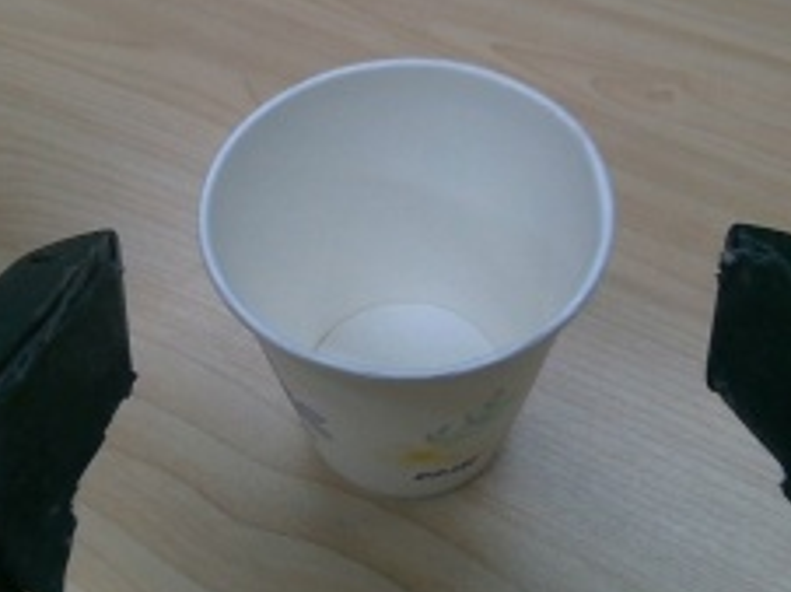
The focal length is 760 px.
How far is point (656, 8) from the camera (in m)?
0.295
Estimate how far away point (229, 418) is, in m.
0.195
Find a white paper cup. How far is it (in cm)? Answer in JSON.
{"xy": [404, 218], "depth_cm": 18.3}
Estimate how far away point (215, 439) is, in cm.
19.1
